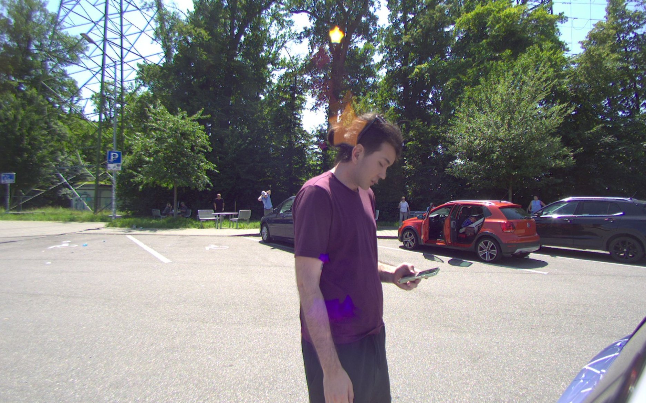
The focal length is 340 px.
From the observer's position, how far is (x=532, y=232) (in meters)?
8.27

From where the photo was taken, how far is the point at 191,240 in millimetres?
11854

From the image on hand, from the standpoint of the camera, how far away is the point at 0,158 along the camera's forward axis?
85.2 feet

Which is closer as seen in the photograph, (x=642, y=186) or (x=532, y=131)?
(x=532, y=131)

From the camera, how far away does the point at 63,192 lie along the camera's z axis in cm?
4482

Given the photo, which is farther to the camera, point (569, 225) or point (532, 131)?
point (532, 131)

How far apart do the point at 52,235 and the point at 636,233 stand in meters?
18.8

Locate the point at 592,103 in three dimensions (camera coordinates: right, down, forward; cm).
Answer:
(1608, -564, 2047)

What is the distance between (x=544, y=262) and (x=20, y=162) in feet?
111

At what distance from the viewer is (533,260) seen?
8.46m

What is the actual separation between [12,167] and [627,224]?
35750mm

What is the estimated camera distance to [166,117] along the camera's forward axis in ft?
57.6

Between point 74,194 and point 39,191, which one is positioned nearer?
point 74,194

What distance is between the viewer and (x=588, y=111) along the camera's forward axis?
21.2 m

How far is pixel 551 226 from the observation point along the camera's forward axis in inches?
382

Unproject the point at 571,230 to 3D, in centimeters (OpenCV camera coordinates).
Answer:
(676, 77, 937)

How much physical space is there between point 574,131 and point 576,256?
15.7 metres

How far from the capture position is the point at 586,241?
9.11m

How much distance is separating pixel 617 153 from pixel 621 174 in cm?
125

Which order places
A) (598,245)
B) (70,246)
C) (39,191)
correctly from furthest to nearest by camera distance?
1. (39,191)
2. (70,246)
3. (598,245)

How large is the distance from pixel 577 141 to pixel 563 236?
14929 mm

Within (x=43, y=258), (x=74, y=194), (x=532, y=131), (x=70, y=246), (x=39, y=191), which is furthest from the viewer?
(x=39, y=191)

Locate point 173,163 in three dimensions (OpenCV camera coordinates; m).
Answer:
(-7.82, -1.93, 17.83)
